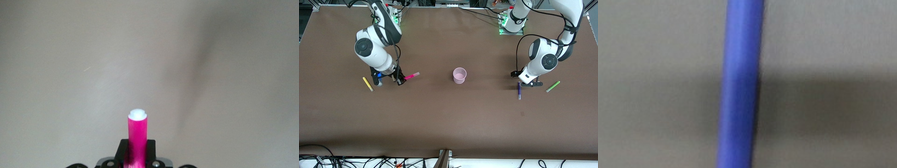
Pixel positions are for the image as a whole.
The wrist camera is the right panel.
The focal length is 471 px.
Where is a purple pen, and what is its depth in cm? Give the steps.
Position in the image: (739, 92)
Endpoints: (724, 50), (760, 53)
Span in the image = √((760 - 724)² + (53 - 50)²) = 36 px
True span ≈ 1.6 cm
Distance = focal length · true span / span in the image = 471 · 1.6 / 36 = 20.9 cm
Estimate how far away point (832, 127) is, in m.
0.219
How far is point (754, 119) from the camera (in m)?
0.220
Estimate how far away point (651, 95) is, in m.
0.220
